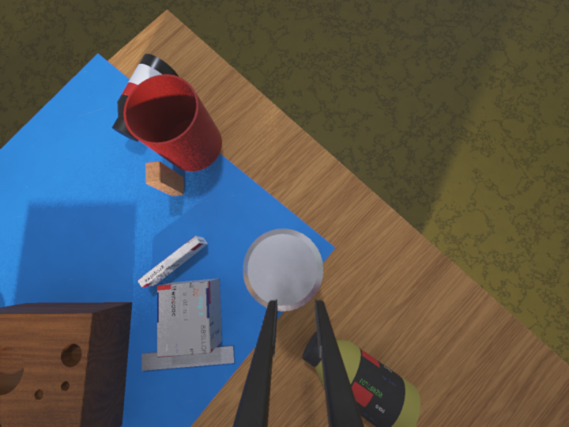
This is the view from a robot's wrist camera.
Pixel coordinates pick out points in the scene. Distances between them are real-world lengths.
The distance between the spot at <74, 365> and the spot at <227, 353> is 0.139 m.
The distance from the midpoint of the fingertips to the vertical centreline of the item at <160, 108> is 0.211 m.
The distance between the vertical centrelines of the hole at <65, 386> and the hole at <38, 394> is 0.025 m.
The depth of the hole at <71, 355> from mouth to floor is 0.011 m.
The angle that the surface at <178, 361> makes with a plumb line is 90°.
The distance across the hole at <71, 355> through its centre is 0.020 m.
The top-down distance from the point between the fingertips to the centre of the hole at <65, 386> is 0.230 m.
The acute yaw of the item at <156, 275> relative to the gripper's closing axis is 38°.
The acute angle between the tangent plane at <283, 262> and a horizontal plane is 0°.
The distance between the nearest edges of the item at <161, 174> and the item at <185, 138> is 0.008 m.
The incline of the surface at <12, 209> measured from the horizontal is 0°.
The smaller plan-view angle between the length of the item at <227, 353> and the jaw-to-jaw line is 5°.
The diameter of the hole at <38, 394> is 0.009 m.
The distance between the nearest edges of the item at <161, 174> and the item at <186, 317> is 0.104 m.
